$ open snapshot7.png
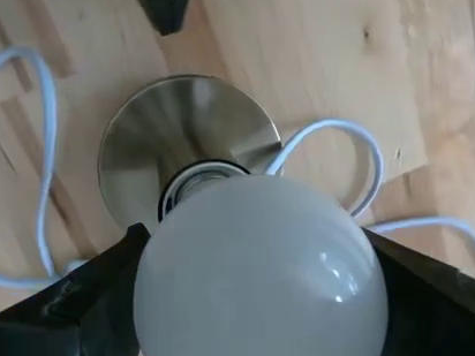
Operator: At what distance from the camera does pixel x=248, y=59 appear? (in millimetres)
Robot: 204 millimetres
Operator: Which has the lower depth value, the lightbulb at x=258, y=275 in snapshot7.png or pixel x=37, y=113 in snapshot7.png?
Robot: the lightbulb at x=258, y=275 in snapshot7.png
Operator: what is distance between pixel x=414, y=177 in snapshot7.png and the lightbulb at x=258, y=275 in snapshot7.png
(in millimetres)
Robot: 204 millimetres
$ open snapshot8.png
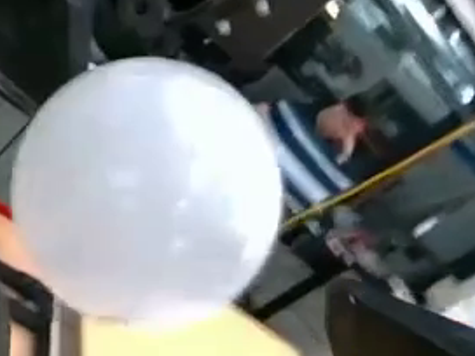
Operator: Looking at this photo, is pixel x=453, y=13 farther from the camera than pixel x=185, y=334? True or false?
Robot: true
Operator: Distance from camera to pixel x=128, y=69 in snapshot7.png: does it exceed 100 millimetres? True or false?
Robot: true
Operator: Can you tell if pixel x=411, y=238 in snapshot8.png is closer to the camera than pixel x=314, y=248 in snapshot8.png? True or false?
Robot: false
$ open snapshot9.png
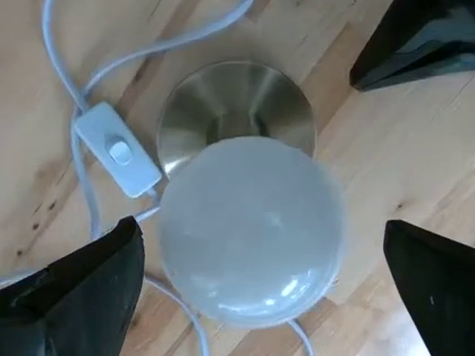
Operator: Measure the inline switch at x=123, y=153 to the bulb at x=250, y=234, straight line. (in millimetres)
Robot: 146 millimetres
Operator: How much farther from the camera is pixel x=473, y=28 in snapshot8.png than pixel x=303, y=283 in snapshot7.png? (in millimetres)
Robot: 3995 millimetres
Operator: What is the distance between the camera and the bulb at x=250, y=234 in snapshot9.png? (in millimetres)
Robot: 99 millimetres
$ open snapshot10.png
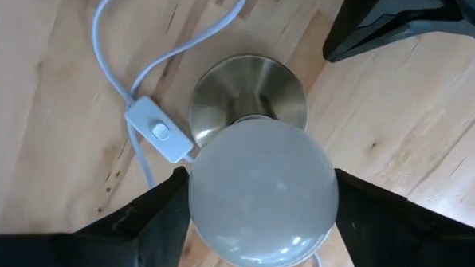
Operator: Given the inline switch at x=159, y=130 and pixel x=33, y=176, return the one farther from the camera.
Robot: pixel x=33, y=176
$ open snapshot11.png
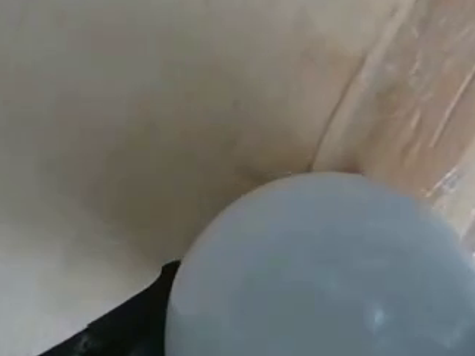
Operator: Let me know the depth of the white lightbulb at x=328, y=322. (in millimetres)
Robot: 71 millimetres
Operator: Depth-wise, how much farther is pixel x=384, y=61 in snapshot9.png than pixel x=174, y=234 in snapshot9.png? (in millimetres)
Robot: 68 millimetres
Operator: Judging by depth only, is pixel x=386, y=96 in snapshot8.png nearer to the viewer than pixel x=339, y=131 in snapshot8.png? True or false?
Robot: false
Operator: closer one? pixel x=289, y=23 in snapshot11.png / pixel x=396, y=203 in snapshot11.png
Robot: pixel x=396, y=203 in snapshot11.png
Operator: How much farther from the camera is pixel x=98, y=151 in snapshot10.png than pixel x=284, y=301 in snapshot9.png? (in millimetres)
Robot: 141 millimetres
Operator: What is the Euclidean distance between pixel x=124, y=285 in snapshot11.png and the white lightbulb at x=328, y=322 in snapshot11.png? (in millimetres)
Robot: 65 millimetres
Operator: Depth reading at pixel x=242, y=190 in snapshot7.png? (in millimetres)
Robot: 83 millimetres
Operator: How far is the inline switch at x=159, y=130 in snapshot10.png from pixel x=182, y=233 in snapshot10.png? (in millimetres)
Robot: 134 millimetres
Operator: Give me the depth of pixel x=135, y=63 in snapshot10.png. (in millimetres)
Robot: 217 millimetres
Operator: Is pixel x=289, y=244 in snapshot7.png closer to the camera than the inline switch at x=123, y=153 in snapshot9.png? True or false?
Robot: true
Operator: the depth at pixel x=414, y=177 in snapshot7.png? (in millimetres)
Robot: 245 millimetres
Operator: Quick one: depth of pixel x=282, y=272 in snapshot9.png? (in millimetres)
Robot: 99 millimetres
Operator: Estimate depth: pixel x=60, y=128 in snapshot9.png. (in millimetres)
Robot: 239 millimetres
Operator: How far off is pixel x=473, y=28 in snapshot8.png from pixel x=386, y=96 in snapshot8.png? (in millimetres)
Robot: 647 millimetres
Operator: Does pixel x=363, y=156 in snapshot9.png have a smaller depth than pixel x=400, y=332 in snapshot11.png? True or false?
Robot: false
